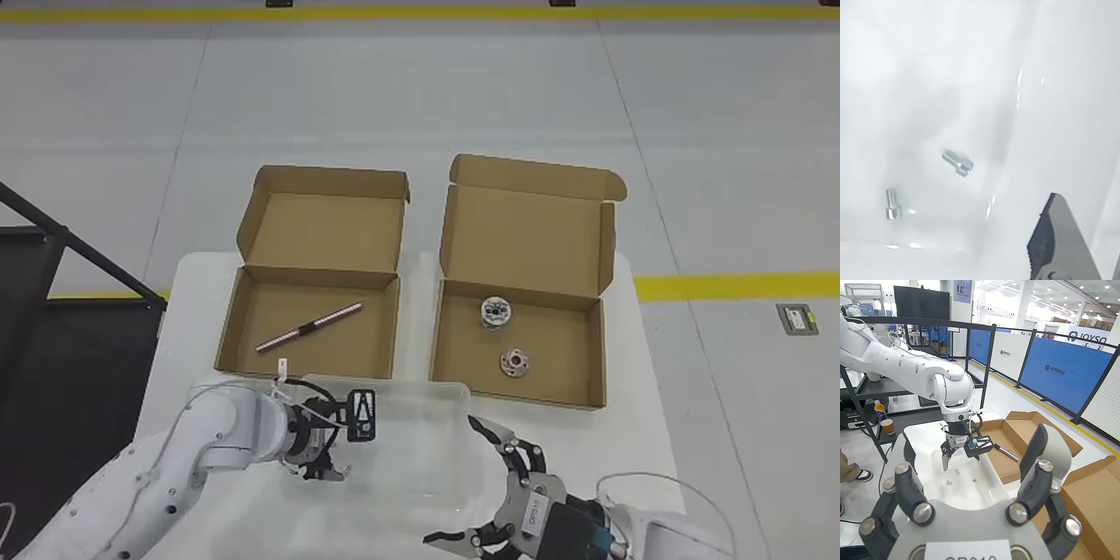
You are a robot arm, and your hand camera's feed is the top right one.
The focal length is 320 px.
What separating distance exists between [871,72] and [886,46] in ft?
0.06

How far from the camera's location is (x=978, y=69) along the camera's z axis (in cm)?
23.3

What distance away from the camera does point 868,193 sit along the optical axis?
219 mm

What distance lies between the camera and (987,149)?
0.24 metres

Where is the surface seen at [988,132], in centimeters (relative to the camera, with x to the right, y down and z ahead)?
(0.5, -0.5, 24.3)

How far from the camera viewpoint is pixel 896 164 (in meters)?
0.22

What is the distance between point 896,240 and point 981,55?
0.485 feet

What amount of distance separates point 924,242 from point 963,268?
4.0 centimetres

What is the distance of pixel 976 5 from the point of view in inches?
8.85

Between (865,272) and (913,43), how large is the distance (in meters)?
0.17

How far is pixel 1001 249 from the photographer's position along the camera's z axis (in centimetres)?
25.6

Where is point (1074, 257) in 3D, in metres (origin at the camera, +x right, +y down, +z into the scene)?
(0.028, 0.036, 0.104)

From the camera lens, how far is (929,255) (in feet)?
0.80

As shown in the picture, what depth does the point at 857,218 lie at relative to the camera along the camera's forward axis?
0.22 metres

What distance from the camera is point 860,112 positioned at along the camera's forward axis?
0.21 m

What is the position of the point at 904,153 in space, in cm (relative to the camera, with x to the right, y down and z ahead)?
(-5.2, 0.9, 22.4)
